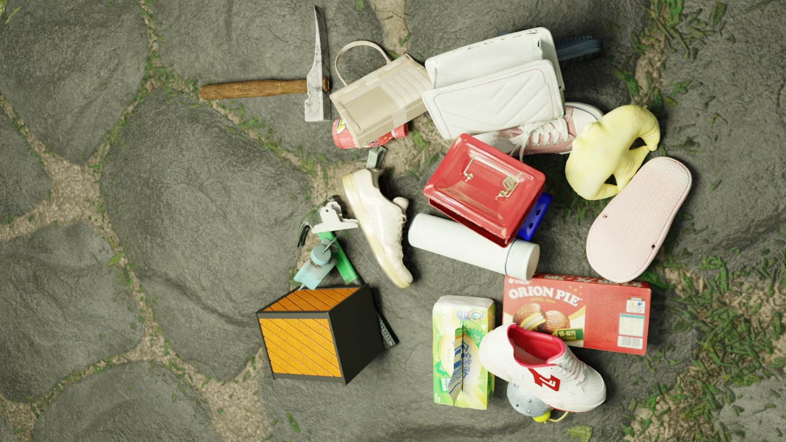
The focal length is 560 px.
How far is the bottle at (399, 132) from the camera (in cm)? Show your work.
Opposite edges: (332, 128), (407, 134)
Actual size parallel to the image plane ≈ 14.2 cm
Apparent size = sqrt((407 - 332)^2 + (134 - 128)^2) = 75 px
Distance from the camera = focal length * actual size / apparent size = 560 * 14.2 / 75 = 106.0 cm
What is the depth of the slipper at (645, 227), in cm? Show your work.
Opposite edges: (678, 160), (601, 276)
Actual size parallel to the image plane ≈ 22.8 cm
Apparent size = sqrt((678 - 601)^2 + (276 - 160)^2) = 139 px
Distance from the camera = focal length * actual size / apparent size = 560 * 22.8 / 139 = 91.9 cm
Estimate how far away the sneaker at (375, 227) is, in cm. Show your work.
Opposite edges: (356, 171), (412, 282)
Actual size parallel to the image plane ≈ 23.5 cm
Apparent size = sqrt((412 - 356)^2 + (282 - 171)^2) = 124 px
Distance from the camera = focal length * actual size / apparent size = 560 * 23.5 / 124 = 106.1 cm
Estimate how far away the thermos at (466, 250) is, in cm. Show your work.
Opposite edges: (409, 228), (537, 265)
Actual size parallel to the image plane ≈ 23.6 cm
Apparent size = sqrt((537 - 409)^2 + (265 - 228)^2) = 133 px
Distance from the camera = focal length * actual size / apparent size = 560 * 23.6 / 133 = 99.4 cm
